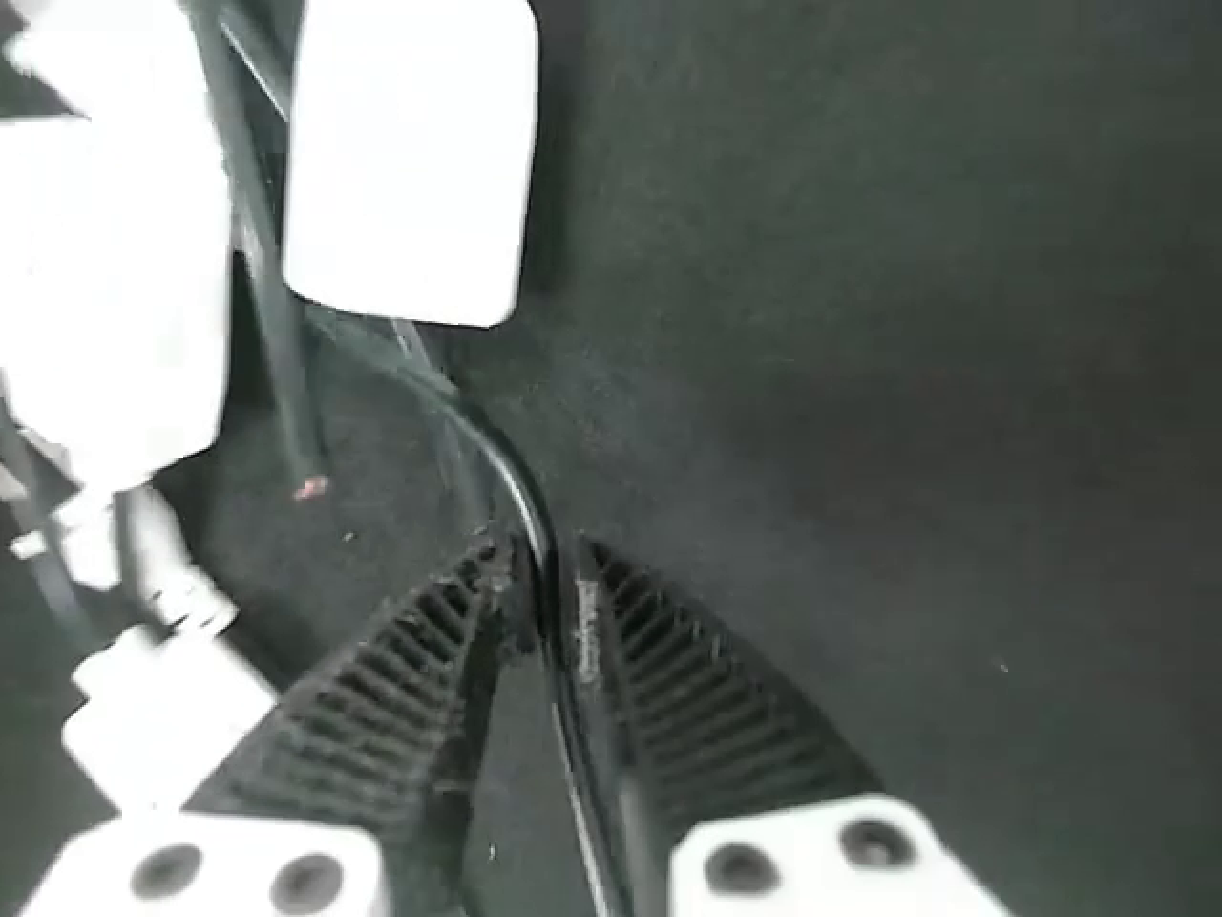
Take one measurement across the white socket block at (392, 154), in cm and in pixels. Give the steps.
True size ≈ 3.8 cm
Opposite edges: (289, 146), (531, 166)
Size in pixels = √((531 − 289)² + (166 − 146)²) = 243 px
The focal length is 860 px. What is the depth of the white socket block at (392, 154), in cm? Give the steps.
Depth = focal length × true size / size in pixels = 860 × 3.8 / 243 = 13.4 cm
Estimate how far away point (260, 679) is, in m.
0.17
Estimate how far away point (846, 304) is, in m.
0.15
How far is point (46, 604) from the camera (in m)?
0.17
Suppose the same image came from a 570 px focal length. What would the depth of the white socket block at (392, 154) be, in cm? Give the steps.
Depth = focal length × true size / size in pixels = 570 × 3.8 / 243 = 8.9 cm
